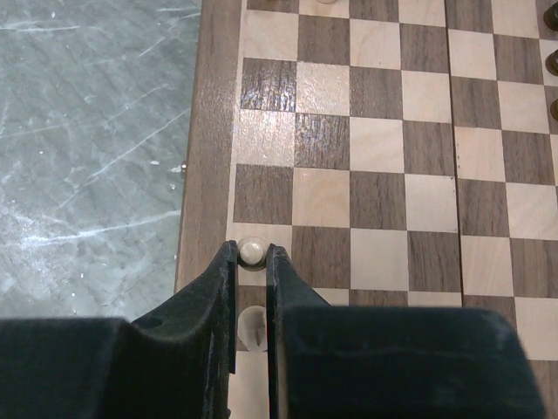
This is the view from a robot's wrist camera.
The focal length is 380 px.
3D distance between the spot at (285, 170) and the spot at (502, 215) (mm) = 119
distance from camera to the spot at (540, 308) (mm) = 196
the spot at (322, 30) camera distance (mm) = 215
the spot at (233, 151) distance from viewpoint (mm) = 196
